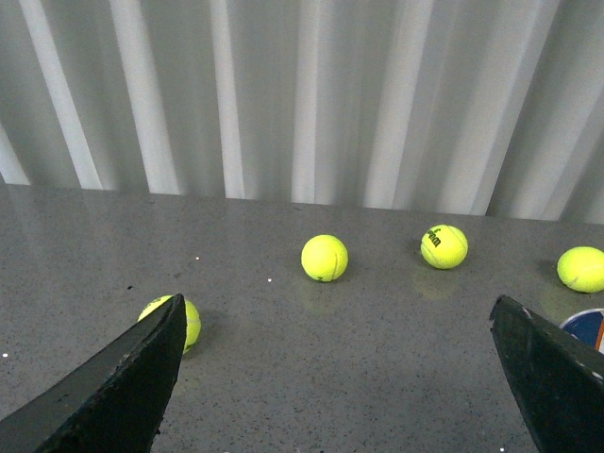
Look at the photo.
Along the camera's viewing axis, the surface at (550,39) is 0.61 meters out.
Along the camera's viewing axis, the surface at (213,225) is 0.67 meters out.
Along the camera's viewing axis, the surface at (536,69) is 0.63 meters out.
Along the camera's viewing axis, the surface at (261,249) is 0.61 meters out.
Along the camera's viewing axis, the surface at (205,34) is 0.62 meters out.
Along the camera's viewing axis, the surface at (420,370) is 0.43 meters out.
